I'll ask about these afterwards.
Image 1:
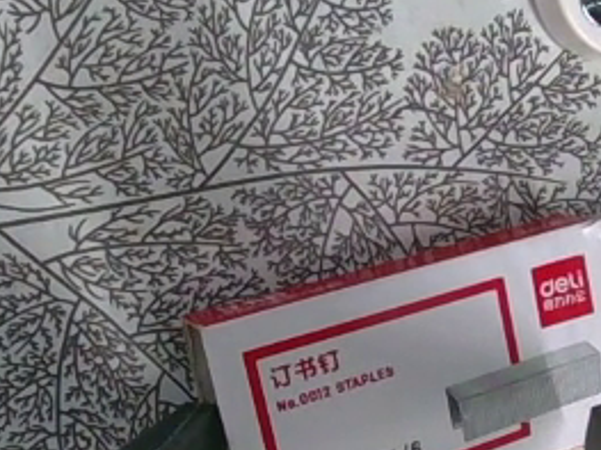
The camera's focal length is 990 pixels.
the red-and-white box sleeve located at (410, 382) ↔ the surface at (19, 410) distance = 0.057 m
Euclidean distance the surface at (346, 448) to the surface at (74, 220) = 0.051 m
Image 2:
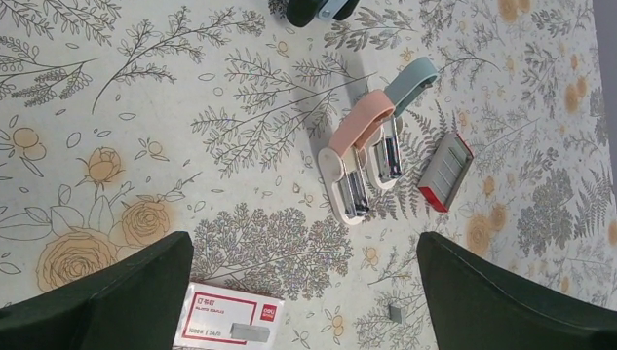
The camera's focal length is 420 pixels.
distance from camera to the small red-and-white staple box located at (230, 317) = 0.254 m
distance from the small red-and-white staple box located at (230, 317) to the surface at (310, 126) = 0.145 m
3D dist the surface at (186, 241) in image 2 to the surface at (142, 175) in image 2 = 0.117 m
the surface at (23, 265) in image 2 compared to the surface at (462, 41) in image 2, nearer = the surface at (23, 265) in image 2
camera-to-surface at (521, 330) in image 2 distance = 0.077 m
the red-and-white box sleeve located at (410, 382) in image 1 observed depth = 0.147 m
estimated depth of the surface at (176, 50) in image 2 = 0.257 m
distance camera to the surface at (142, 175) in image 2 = 0.243 m
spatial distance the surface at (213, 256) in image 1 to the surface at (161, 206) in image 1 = 0.011 m
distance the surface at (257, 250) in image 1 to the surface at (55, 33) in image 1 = 0.042 m
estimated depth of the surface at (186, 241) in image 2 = 0.143 m
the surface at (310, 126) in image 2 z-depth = 0.313 m
